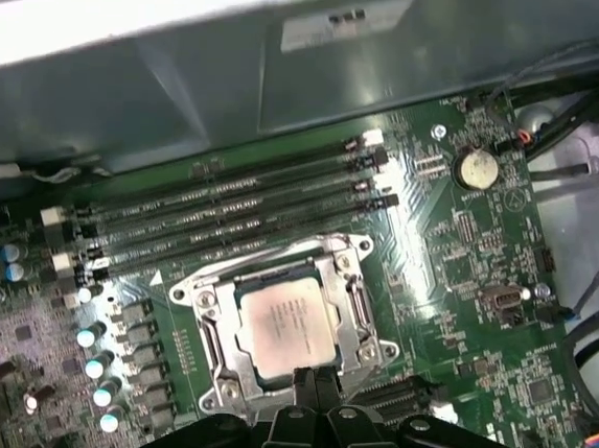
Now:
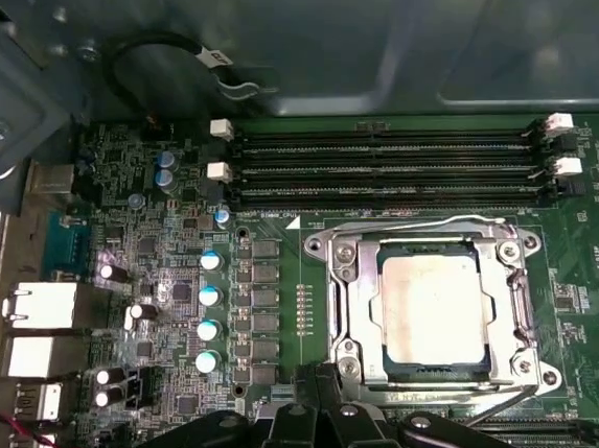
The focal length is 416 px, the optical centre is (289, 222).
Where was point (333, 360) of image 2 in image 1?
[217, 388]
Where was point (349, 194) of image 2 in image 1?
[199, 241]
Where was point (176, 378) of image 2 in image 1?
[90, 436]
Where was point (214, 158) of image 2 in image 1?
[57, 247]
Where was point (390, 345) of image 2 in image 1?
[260, 365]
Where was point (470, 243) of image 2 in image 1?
[312, 262]
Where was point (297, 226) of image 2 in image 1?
[159, 280]
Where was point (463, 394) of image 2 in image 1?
hidden
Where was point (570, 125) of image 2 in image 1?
[380, 141]
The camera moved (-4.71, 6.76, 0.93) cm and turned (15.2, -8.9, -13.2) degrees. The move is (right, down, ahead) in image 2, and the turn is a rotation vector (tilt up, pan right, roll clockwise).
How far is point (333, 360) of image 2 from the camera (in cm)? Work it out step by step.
Match in image 1: (217, 388)
Lens distortion: small
Without the rotation = (217, 388) rotated by (-15.2, 8.9, 13.2) degrees = (222, 510)
Shift in y = 510 - 360 = 150 px
Pixels from centre = 510 - 222 = 288 px
Depth = (focal length × move down - pixels from centre × move ahead) / shift = (416 × 6.76 - 288 × 0.93) / 150 = (2812.16 - 267.84) / 150 = 2544.32 / 150 = 17.0 cm
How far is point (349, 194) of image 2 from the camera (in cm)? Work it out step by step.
Match in image 1: (199, 241)
Lens distortion: small
Without the rotation = (199, 241) rotated by (-15.2, 8.9, 13.2) degrees = (247, 339)
Shift in y = 339 - 194 = 145 px
Pixels from centre = 339 - 222 = 117 px
Depth = (focal length × move down - pixels from centre × move ahead) / shift = (416 × 6.76 - 117 × 0.93) / 145 = (2812.16 - 108.81) / 145 = 2703.35 / 145 = 18.6 cm
